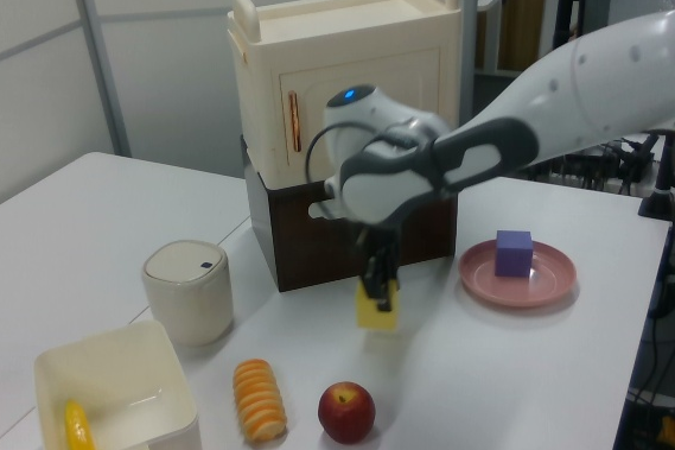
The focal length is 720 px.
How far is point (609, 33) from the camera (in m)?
0.685
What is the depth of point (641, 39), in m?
0.655
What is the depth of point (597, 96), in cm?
68.6
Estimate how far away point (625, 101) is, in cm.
67.3
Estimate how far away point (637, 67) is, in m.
0.655
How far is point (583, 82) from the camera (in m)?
0.692
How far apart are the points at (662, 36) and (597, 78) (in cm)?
6.4
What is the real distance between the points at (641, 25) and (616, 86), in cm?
5.8
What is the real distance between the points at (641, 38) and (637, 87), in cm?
4.3
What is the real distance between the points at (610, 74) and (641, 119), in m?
0.054
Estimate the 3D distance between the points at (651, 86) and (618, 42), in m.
0.053
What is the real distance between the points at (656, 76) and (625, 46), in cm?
4.0
